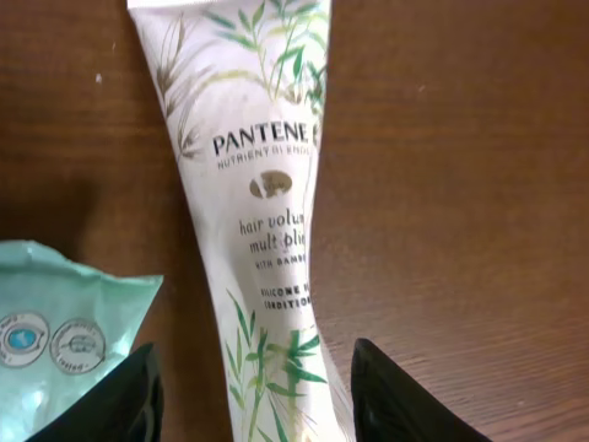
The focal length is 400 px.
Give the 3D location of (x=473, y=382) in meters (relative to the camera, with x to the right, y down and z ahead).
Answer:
(0.091, 0.083, 0.212)

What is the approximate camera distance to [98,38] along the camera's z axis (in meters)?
0.143

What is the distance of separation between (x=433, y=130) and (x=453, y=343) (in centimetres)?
10.7

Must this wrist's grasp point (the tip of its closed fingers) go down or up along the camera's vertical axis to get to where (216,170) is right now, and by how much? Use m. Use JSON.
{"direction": "up", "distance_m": 0.051}

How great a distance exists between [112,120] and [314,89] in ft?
0.250

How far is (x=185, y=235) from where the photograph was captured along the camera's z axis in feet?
0.508

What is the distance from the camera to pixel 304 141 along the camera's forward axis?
0.130 meters

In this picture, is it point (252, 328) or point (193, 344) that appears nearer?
point (252, 328)

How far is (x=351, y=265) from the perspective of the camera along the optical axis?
18.4 centimetres

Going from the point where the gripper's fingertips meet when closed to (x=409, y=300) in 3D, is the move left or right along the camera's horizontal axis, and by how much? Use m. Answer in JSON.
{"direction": "right", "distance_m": 0.064}

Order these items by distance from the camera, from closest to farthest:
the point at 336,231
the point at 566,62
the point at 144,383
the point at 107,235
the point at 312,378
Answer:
1. the point at 144,383
2. the point at 312,378
3. the point at 107,235
4. the point at 336,231
5. the point at 566,62

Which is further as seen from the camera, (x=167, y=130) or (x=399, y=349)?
(x=399, y=349)

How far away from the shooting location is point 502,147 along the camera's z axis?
0.727 feet

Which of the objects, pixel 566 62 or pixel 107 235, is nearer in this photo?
pixel 107 235

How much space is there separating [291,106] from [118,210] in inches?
2.94

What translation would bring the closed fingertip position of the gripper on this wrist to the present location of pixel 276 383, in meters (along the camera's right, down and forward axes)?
(0.004, 0.017, 0.030)

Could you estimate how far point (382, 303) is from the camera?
0.626 feet

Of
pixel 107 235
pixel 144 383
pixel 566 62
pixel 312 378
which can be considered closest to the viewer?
pixel 144 383

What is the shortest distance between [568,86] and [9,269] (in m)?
0.290

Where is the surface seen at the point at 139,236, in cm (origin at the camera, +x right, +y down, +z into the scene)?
(-5.9, 0.6, 14.8)

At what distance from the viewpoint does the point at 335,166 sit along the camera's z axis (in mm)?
182

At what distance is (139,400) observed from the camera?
0.287 ft

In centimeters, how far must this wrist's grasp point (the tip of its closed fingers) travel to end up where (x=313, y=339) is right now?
3.2

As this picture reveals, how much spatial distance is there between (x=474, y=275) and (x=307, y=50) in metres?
0.144

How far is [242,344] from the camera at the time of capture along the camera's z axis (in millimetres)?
131

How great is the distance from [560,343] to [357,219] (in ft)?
0.489

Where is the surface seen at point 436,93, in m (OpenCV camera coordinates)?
(0.070, -0.063, 0.205)
